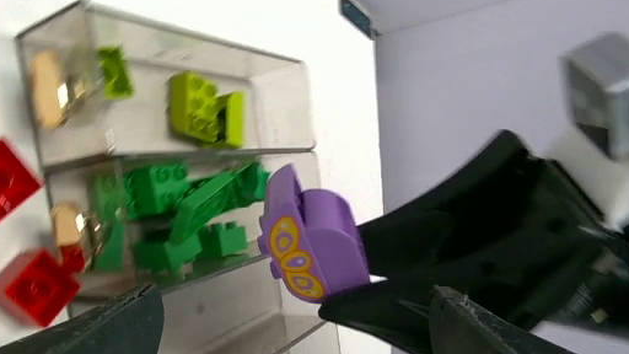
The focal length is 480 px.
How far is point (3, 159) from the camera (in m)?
0.25
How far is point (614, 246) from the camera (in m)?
0.21
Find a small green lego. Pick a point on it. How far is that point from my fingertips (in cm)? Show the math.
Where the fingertips would meet: at (294, 296), depth ≈ 14.9 cm
Small green lego: at (119, 89), depth ≈ 31.2 cm
Ahead = object depth - fingertip depth = 31.2 - 14.9 = 16.3 cm
Right of the fingertips ≈ -11.9 cm
Down from the fingertips ≈ -11.6 cm
Total distance = sqrt(ahead^2 + right^2 + down^2) = sqrt(16.3^2 + (-11.9)^2 + (-11.6)^2) = 23.3 cm
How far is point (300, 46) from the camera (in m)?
0.55
